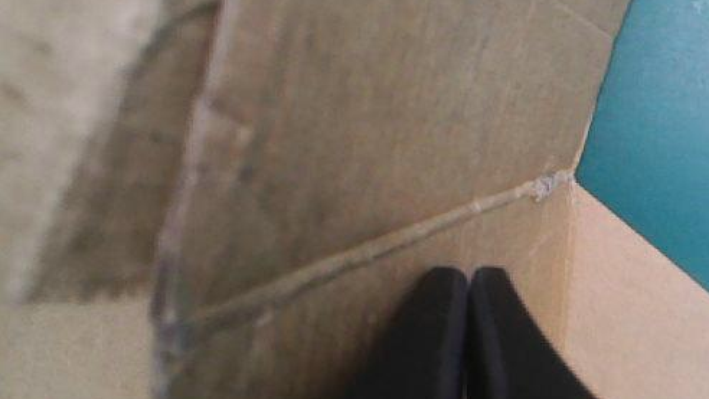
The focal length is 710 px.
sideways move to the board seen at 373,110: 1.2 centimeters to the left
